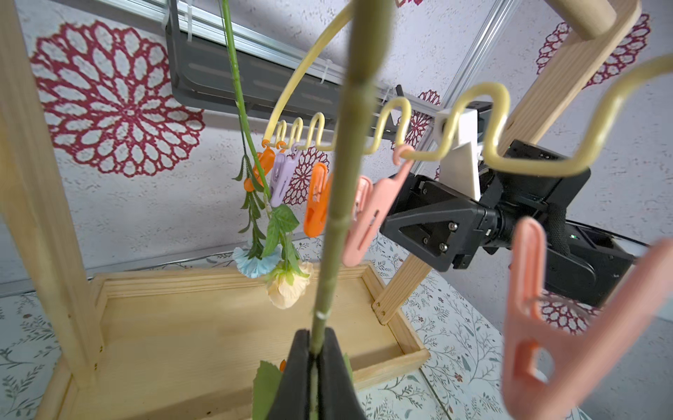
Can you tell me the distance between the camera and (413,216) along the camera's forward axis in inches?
8.37

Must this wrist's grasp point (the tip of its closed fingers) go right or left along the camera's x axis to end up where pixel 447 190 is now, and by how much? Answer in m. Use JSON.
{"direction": "right", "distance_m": 0.128}

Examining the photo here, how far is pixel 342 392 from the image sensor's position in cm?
6.2

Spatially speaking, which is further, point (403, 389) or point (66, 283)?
point (403, 389)

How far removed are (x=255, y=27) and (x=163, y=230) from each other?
389mm

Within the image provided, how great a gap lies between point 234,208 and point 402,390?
0.487m

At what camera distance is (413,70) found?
60.6 cm

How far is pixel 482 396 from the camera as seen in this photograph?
48.8 centimetres

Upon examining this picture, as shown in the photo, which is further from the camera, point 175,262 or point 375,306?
point 375,306

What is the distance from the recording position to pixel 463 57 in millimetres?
685

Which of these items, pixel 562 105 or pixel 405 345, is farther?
pixel 405 345

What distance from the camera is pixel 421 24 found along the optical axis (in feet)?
1.763

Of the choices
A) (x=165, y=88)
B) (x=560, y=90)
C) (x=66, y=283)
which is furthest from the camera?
(x=165, y=88)

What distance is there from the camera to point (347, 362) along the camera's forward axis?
41.1cm

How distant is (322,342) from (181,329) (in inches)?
16.29

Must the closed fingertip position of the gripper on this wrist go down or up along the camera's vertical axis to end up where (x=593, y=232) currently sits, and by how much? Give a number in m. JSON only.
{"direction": "up", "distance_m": 0.027}

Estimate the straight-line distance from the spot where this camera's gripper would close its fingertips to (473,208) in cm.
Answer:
17.4

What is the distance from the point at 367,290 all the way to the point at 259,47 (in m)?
0.541

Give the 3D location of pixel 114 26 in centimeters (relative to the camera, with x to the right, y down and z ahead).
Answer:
(-25.2, -21.0, 28.8)

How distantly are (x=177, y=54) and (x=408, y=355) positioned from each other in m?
0.574

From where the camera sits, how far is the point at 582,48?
0.274 metres

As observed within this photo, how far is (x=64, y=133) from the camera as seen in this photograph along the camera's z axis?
31.4 cm

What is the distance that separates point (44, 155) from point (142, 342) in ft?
0.982

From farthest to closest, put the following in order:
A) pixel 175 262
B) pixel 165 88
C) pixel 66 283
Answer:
pixel 175 262, pixel 165 88, pixel 66 283

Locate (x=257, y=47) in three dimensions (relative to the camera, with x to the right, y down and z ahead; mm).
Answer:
(-93, -224, 350)

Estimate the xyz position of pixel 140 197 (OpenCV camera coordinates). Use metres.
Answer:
(-0.315, -0.018, 0.413)

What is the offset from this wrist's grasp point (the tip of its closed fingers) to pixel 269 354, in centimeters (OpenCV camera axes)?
(-8.7, 18.8, 31.1)
